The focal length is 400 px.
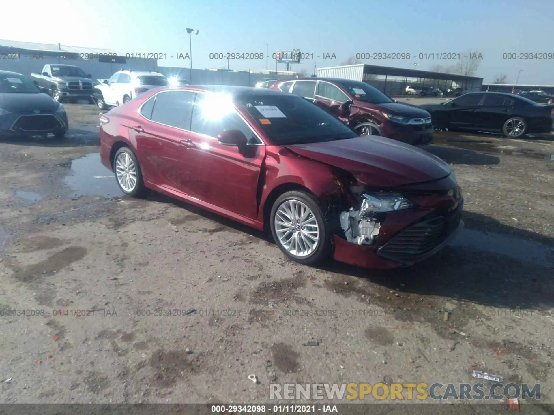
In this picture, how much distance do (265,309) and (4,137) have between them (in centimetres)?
988

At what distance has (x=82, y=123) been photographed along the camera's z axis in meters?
13.6

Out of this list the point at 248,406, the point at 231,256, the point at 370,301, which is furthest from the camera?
the point at 231,256

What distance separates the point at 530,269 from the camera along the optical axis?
13.2 feet

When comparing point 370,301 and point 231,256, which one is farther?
point 231,256

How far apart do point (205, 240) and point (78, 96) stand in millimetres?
17701

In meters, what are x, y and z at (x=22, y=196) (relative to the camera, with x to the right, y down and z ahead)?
(-3.76, -0.16, 5.96)

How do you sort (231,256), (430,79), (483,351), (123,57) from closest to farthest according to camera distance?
(483,351) → (231,256) → (123,57) → (430,79)

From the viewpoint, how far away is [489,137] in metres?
13.6

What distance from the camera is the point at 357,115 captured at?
9141 mm

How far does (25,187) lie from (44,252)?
2.79 metres

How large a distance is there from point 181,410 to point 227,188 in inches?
99.3

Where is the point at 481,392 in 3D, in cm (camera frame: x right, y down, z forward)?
(126, 115, 249)

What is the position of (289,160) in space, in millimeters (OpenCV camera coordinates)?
(121, -459, 3895)

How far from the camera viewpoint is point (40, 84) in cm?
1986

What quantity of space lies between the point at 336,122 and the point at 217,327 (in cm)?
315

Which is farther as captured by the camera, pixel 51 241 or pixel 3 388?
pixel 51 241

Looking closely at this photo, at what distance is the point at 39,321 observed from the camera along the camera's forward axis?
3.11m

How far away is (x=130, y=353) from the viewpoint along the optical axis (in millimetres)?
2779

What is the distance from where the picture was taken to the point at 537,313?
10.8ft

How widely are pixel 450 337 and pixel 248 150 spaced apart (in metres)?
2.53

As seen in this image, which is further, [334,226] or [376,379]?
[334,226]

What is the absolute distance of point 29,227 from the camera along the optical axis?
191 inches
